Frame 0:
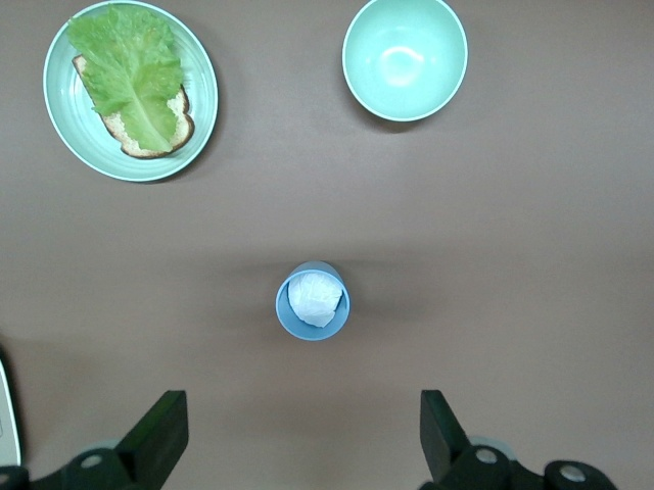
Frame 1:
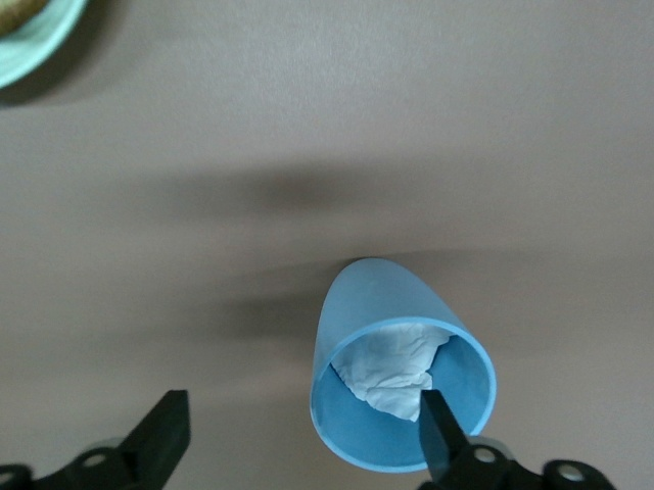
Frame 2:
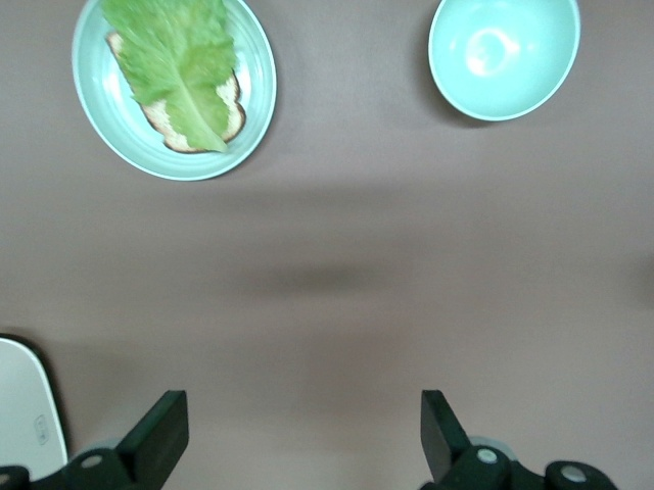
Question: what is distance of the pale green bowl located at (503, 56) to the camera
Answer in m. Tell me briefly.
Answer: That's 0.398m.

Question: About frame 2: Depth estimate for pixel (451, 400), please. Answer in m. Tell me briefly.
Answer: Around 0.537m.

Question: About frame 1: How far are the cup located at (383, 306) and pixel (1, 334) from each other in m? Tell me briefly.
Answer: It comes to 0.259m.

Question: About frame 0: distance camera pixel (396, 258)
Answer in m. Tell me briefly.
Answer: Somewhere near 0.521m.

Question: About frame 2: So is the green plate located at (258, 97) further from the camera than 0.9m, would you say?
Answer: No

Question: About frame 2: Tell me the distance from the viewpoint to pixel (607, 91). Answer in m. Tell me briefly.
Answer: It's 0.422m away.

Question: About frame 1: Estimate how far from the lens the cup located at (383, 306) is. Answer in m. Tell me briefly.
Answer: 0.167m from the camera.

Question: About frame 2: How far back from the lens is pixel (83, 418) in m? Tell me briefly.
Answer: Pixel (83, 418) sits about 0.541m away.

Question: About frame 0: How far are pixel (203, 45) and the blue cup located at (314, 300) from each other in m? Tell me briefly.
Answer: They're about 0.333m apart.

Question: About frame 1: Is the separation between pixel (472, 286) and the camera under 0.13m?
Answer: No

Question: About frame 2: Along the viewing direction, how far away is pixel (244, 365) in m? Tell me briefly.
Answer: Looks like 0.518m.

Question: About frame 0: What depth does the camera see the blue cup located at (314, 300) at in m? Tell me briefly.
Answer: Estimated at 0.467m.

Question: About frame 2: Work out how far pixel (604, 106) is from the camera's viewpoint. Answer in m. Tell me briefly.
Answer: It's roughly 0.426m from the lens.

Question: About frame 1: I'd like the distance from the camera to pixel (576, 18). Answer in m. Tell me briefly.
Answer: Estimated at 0.216m.

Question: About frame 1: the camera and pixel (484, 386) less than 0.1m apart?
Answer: No

